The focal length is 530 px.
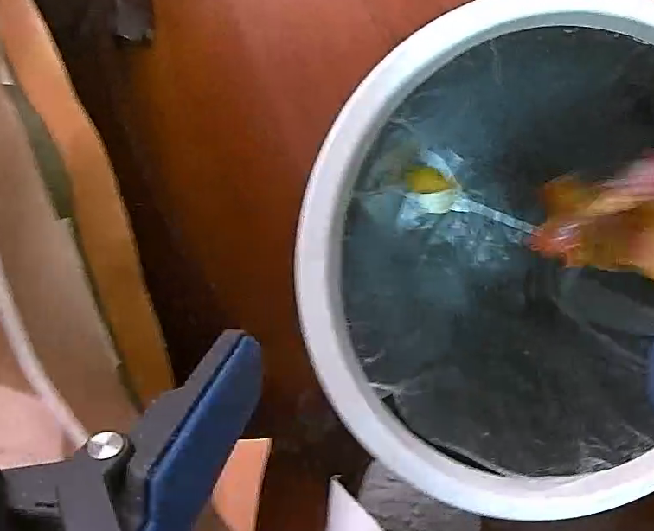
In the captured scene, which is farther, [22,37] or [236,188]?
[236,188]

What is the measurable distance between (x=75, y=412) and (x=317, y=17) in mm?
406

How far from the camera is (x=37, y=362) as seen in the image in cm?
18.3

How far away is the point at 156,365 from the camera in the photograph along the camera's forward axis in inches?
11.32

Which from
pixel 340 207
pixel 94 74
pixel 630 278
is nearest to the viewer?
pixel 340 207

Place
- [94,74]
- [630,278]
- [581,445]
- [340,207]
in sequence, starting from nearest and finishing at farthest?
[340,207] < [581,445] < [630,278] < [94,74]

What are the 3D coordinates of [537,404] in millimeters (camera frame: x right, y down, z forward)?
(121, 86, 293)

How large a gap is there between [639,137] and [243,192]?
0.346m

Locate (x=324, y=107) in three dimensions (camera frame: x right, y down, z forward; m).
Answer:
(-0.005, -0.143, 0.473)

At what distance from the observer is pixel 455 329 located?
1.223 ft

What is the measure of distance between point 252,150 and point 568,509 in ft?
1.297

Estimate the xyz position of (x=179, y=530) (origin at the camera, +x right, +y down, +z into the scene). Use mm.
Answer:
(-28, 46, 82)

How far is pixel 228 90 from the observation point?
481 millimetres

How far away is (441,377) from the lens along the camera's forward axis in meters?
0.299

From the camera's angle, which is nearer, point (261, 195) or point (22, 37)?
point (22, 37)

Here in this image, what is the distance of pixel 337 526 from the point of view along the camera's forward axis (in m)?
0.342

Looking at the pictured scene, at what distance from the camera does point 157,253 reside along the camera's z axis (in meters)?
0.478

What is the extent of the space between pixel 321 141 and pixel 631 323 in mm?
308

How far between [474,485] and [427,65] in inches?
7.39

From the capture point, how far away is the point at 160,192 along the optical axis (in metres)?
0.499

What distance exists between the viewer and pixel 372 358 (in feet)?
0.808

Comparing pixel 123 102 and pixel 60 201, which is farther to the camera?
pixel 123 102

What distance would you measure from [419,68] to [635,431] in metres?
0.218
